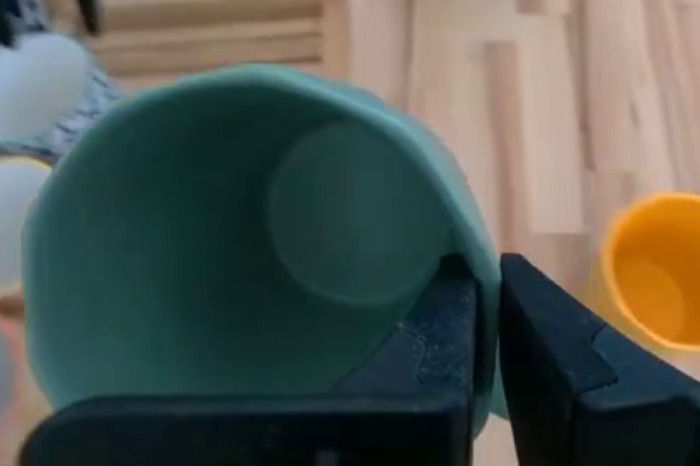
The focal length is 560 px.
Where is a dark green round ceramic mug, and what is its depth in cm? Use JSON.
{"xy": [238, 309], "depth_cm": 14.6}
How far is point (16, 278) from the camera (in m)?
0.301
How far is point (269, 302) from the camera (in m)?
0.156
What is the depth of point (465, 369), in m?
0.064
